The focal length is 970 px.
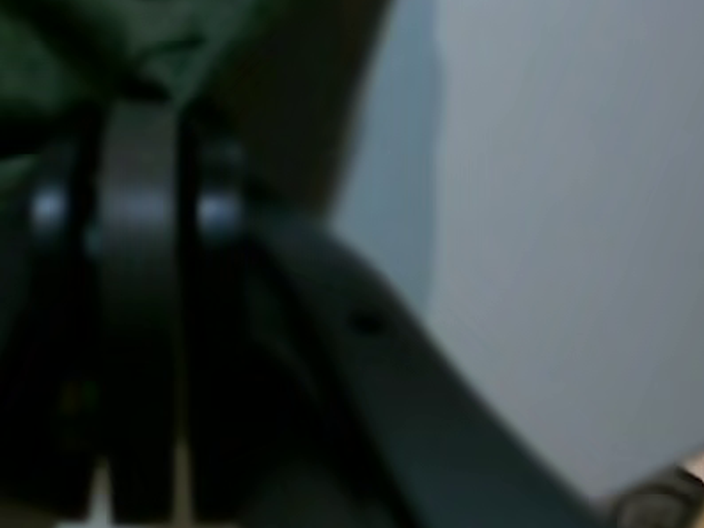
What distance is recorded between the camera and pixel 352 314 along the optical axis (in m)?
0.083

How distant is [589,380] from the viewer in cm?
15.1

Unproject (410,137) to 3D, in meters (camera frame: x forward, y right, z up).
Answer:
(0.153, 0.008, 0.020)

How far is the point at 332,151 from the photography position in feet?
0.503

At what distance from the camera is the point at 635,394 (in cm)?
15.0

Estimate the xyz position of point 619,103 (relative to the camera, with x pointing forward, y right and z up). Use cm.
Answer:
(15.1, 3.8, 2.4)

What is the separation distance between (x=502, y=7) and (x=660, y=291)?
47 mm

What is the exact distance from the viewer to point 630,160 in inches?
5.95

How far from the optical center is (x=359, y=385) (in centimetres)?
7.4

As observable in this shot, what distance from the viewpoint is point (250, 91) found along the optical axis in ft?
0.498

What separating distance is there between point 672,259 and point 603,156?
0.69 inches

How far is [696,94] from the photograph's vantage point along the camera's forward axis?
0.151 metres

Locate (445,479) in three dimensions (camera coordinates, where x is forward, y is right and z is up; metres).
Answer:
(0.066, 0.006, -0.014)

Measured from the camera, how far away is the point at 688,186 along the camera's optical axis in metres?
0.150
